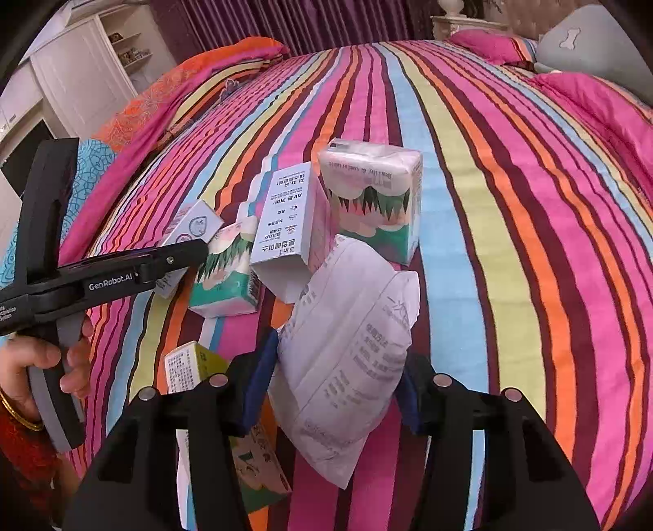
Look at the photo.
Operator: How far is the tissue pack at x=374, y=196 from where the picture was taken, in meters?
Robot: Its depth is about 0.123 m.
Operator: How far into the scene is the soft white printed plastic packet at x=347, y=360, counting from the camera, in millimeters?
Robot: Estimated at 90 mm.
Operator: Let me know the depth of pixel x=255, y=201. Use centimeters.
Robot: I'd estimate 22.6 cm.
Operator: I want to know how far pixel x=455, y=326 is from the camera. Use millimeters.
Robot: Around 123 mm.
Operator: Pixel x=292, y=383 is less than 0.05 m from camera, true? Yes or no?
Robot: no
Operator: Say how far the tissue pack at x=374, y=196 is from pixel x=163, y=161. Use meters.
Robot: That's roughly 0.529 m.
